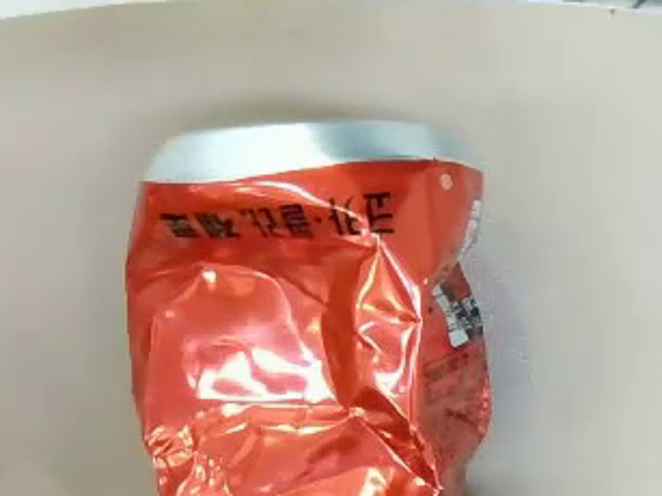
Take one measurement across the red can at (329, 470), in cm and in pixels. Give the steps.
Physical size ≈ 4.5 cm
Edge pixels: (158, 478), (462, 465)
Size in pixels = √((462 − 158)² + (478 − 465)²) = 304 px
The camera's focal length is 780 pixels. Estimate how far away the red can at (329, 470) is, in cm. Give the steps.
Distance = focal length × physical size / size in pixels = 780 × 4.5 / 304 = 11.5 cm
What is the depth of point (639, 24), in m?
0.14
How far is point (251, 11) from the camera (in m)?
0.14
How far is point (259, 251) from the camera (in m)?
0.11
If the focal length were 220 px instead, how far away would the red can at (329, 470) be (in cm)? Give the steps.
Distance = focal length × physical size / size in pixels = 220 × 4.5 / 304 = 3.3 cm
